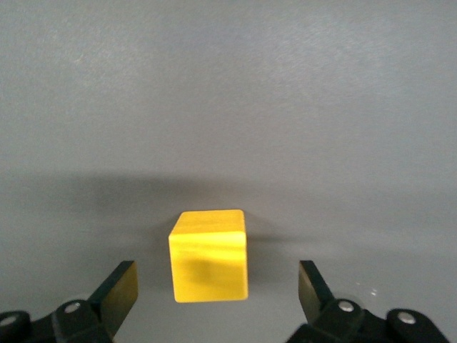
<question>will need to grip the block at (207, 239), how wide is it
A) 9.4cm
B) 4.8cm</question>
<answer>B)</answer>
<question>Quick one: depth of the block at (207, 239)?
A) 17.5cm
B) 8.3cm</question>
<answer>A)</answer>
